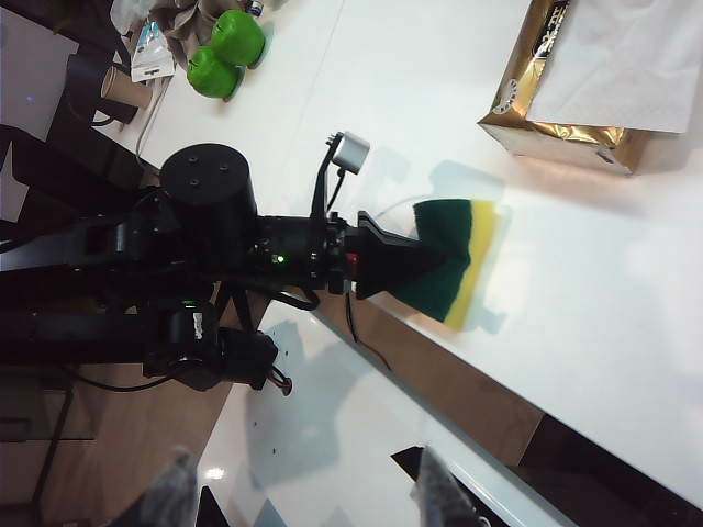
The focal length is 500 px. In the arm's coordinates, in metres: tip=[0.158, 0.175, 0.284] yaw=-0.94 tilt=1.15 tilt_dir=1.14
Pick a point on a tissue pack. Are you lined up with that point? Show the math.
Tissue pack: at (611, 148)
Going straight down, the gripper lands: right of the picture
Error right in the picture: about -0.005 m
Error up in the picture: about 0.173 m
Picture right, in the arm's axes = (cos(yaw), sin(yaw)) = (cos(-0.94), sin(-0.94)) = (0.590, -0.808)
Picture up, in the arm's axes = (-sin(yaw), cos(yaw)) = (0.808, 0.590)
Move = error right * picture right + error up * picture up = -0.005 * (0.590, -0.808) + 0.173 * (0.808, 0.590) = (0.137, 0.106) m
Target = tip + move = (0.158, 0.175) + (0.137, 0.106) = (0.295, 0.281) m
Length of the move = sqrt(0.137^2 + 0.106^2) = 0.173 m
Lined up (within 0.02 m)? 0.173 >= 0.02, so no
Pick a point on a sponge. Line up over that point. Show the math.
Sponge: at (455, 227)
Going straight down, the gripper lands: right of the picture
Error right in the picture: about -0.142 m
Error up in the picture: about 0.180 m
Picture right, in the arm's axes = (cos(yaw), sin(yaw)) = (cos(-0.94), sin(-0.94)) = (0.590, -0.808)
Picture up, in the arm's axes = (-sin(yaw), cos(yaw)) = (0.808, 0.590)
Move = error right * picture right + error up * picture up = -0.142 * (0.590, -0.808) + 0.180 * (0.808, 0.590) = (0.062, 0.221) m
Target = tip + move = (0.158, 0.175) + (0.062, 0.221) = (0.220, 0.396) m
Length of the move = sqrt(0.062^2 + 0.221^2) = 0.230 m
Lined up to begin with (within 0.02 m)? 0.230 >= 0.02, so no
